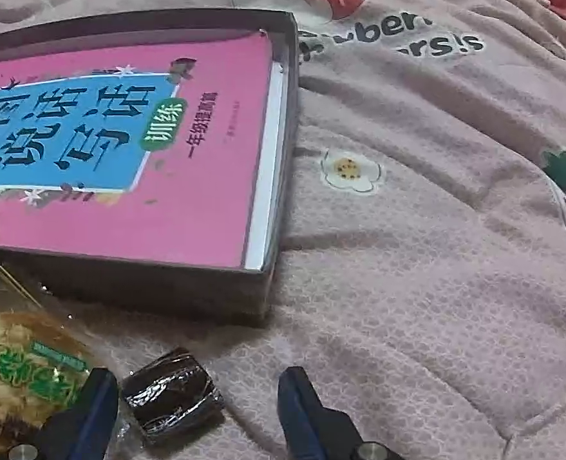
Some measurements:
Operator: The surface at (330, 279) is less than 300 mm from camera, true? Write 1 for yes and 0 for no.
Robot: 1
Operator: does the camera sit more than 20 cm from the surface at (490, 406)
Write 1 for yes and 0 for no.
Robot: 0
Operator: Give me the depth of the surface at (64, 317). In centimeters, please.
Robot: Around 12.8 cm.
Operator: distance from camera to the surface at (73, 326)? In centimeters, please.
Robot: I'd say 12.9 cm.
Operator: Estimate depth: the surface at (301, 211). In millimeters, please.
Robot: Depth: 180 mm.
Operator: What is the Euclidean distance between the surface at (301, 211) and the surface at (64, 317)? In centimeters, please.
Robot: roughly 11.1 cm
